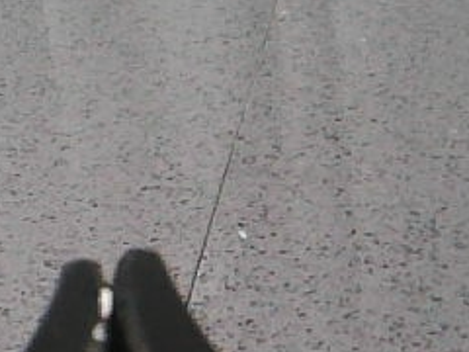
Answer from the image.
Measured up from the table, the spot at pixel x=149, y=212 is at 0.0 cm.
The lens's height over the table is 24.1 cm.
